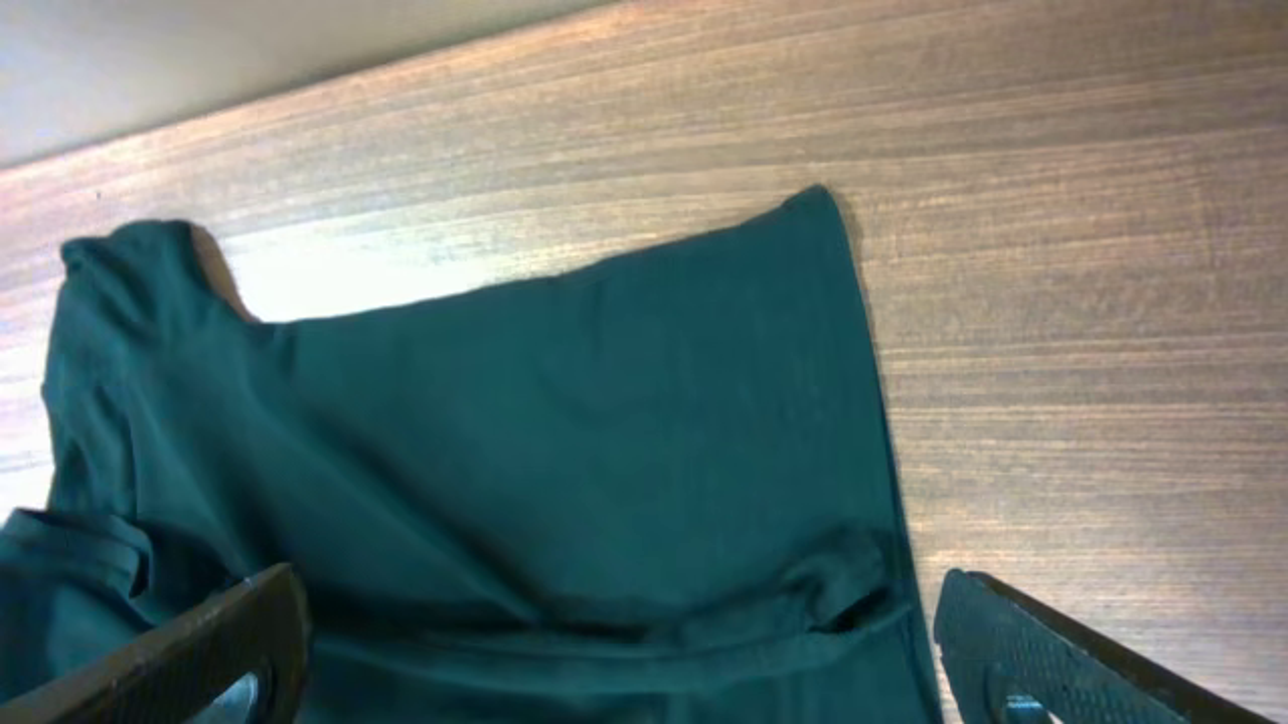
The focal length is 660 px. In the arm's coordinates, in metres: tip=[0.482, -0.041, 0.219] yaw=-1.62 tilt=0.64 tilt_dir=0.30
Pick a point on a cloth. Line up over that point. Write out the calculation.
Cloth: at (556, 465)
Spot straight below the gripper: (758, 508)
Offset right in the image ~ -0.106 m
Offset up in the image ~ 0.021 m
Image right, in the arm's axes = (cos(yaw), sin(yaw)) = (cos(-1.62), sin(-1.62)) = (-0.049, -0.999)
Image up, in the arm's axes = (-sin(yaw), cos(yaw)) = (0.999, -0.049)
Move = offset right * image right + offset up * image up = -0.106 * (-0.049, -0.999) + 0.021 * (0.999, -0.049) = (0.026, 0.105) m
New position = tip + move = (0.482, -0.041) + (0.026, 0.105) = (0.508, 0.064) m
Length of the move = sqrt(0.026**2 + 0.105**2) = 0.108 m
Lined up already (within 0.02 m)? 0.108 >= 0.02, so no
